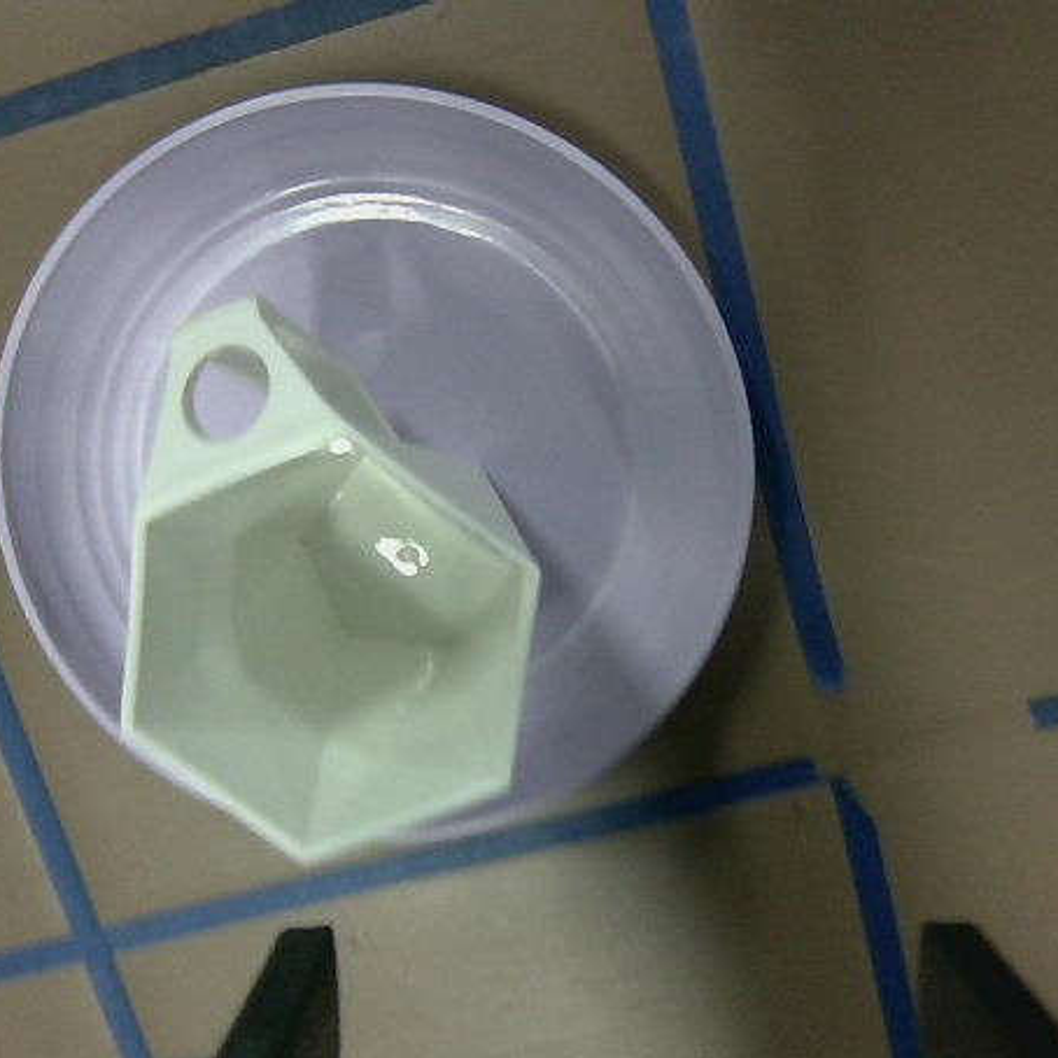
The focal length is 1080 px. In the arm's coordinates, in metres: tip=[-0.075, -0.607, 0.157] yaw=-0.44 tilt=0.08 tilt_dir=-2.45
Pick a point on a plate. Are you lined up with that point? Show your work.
Plate: at (665, 399)
Going straight down, the gripper lands at: (612, 666)
Gap right in the image ≈ 0.015 m
Gap up in the image ≈ 0.076 m
Image right, in the arm's axes = (cos(yaw), sin(yaw)) = (cos(-0.44), sin(-0.44)) = (0.905, -0.426)
Image up, in the arm's axes = (-sin(yaw), cos(yaw)) = (0.426, 0.905)
Move = gap right * image right + gap up * image up = 0.015 * (0.905, -0.426) + 0.076 * (0.426, 0.905) = (0.046, 0.062) m
Goal = tip + move = (-0.075, -0.607) + (0.046, 0.062) = (-0.029, -0.545) m
Length of the move = sqrt(0.046^2 + 0.062^2) = 0.077 m
Lined up (within 0.02 m)? 0.077 >= 0.02, so no
